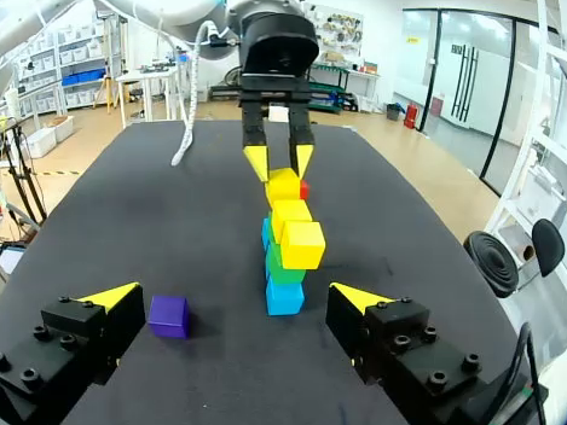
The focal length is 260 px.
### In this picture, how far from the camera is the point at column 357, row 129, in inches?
130.0in

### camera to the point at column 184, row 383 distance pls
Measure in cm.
16.6cm

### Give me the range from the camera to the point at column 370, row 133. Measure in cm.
330.3cm

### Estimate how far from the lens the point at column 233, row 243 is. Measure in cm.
31.1cm

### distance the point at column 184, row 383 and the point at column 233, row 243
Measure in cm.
18.0cm

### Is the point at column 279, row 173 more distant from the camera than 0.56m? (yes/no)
No

